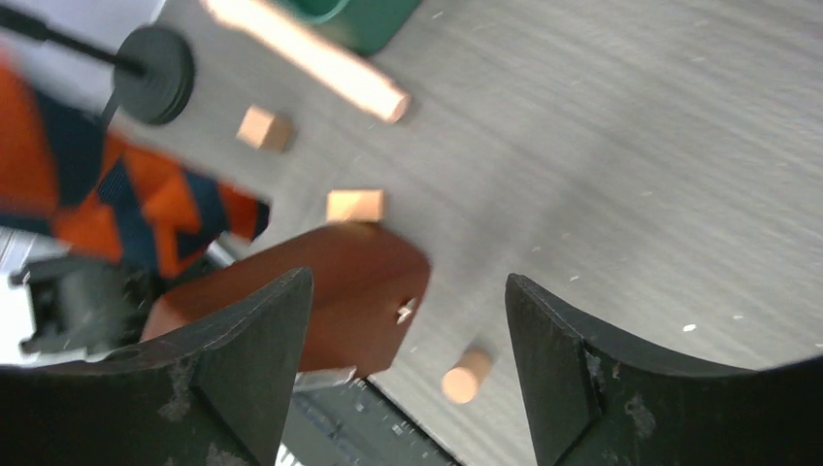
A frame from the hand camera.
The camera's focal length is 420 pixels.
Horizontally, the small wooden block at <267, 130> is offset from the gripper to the left.
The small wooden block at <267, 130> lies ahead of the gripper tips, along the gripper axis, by 22.5 cm.
